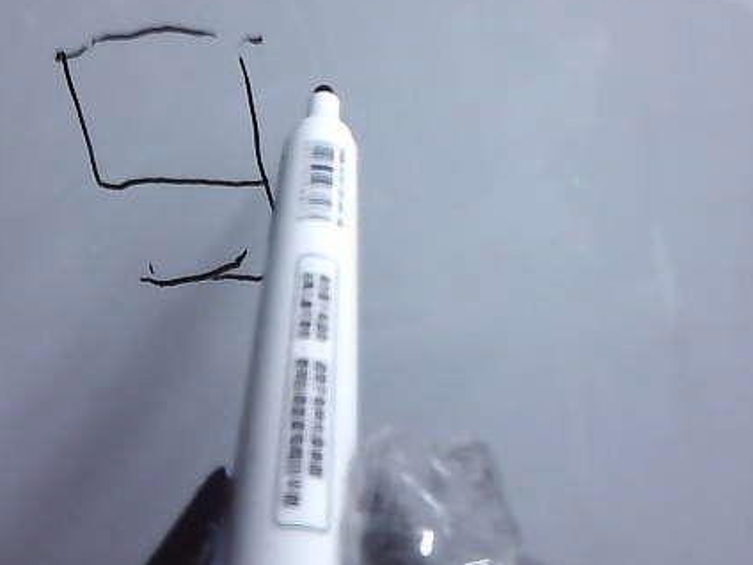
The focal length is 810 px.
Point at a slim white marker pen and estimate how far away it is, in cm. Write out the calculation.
Location: (301, 405)
Opposite edges: (255, 340), (356, 350)
Span in pixels = √((356 - 255)² + (350 - 340)²) = 101 px
Actual span ≈ 1.3 cm
Distance = focal length · actual span / span in pixels = 810 · 1.3 / 101 = 10.4 cm
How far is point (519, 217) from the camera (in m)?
0.31
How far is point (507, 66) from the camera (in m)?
0.28
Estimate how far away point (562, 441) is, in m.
0.35
